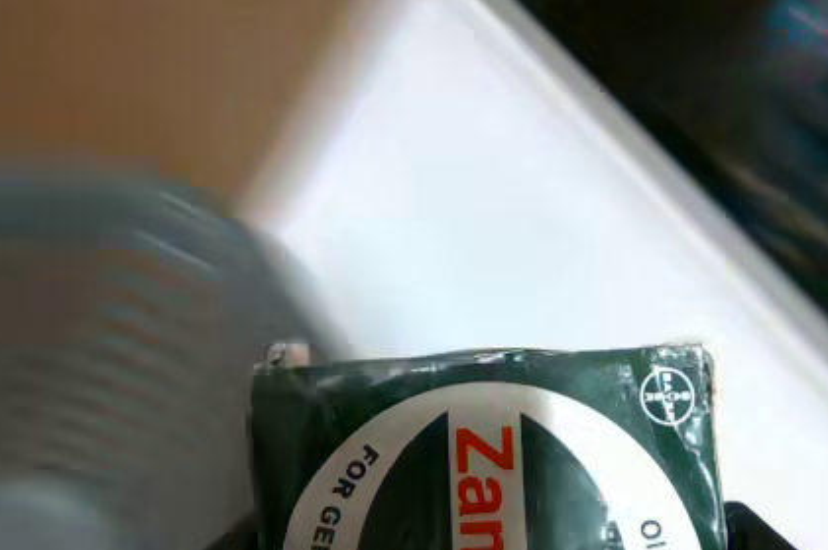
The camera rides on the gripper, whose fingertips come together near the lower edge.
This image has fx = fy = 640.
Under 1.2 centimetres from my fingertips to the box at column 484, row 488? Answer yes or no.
No.

